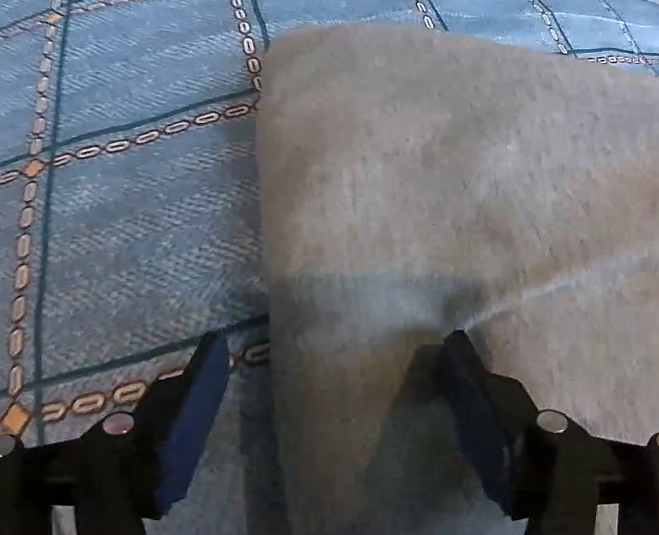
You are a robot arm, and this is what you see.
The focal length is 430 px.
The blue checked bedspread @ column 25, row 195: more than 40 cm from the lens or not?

No

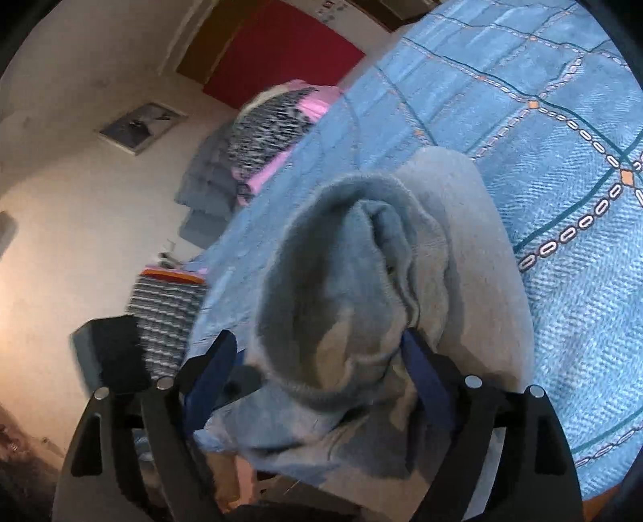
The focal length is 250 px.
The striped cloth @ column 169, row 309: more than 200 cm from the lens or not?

No

